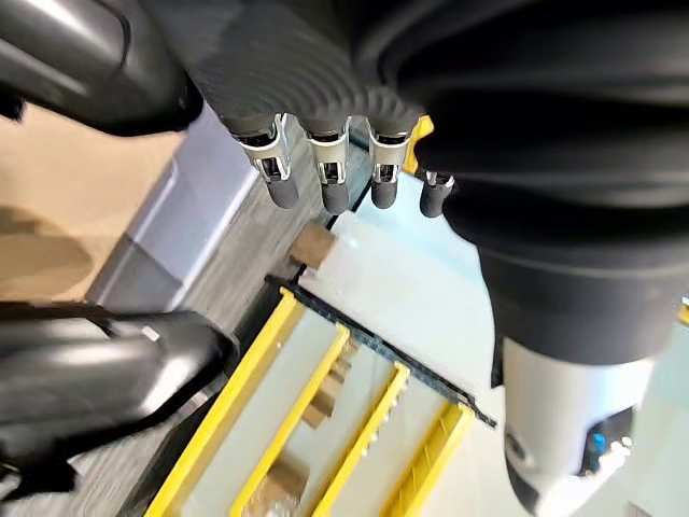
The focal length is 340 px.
How far away does the spot at pixel (296, 307) sit from the point where this was shot? Round it. Tell me briefly. -> Close to 153 centimeters.
quick q: the spot at pixel (413, 474) farther from cam than the spot at pixel (577, 460)? Yes or no? -> yes
which is deeper the spot at pixel (43, 379) or the spot at pixel (26, 240)
Answer in a sentence. -> The spot at pixel (26, 240) lies farther out.
